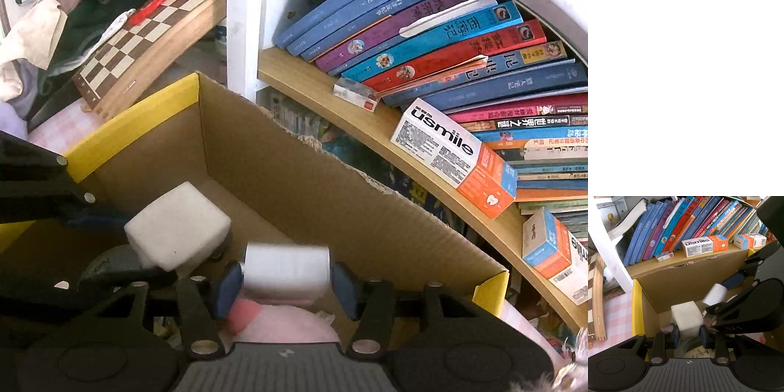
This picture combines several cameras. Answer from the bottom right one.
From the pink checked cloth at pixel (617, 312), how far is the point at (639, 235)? ~24.5 centimeters
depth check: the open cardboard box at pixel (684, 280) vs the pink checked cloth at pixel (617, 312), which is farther the pink checked cloth
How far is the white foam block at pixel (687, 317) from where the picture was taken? ~14.5 centimeters
